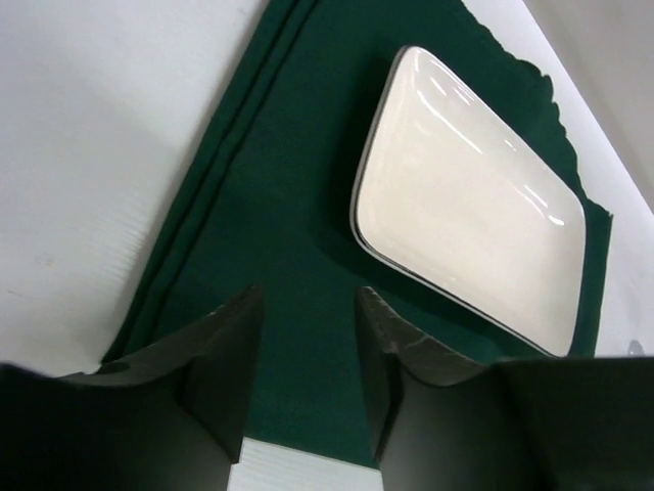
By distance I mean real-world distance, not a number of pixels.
So how far is the spot at pixel column 315, row 327 from the spot at pixel column 208, row 380?
14.5 cm
More than 9 cm between the camera and the spot at pixel column 56, row 229? Reply YES or NO.
YES
Depth ordering question: the spot at pixel column 166, row 124 in front of the spot at pixel column 423, row 366 relative to the camera? Reply YES or NO.
NO
What is the depth value of the spot at pixel column 315, row 327?
22.2 cm
the depth at the spot at pixel column 571, row 289?
34.4 cm
Please report the distance between the lens and the spot at pixel column 208, row 380.
7.9 cm
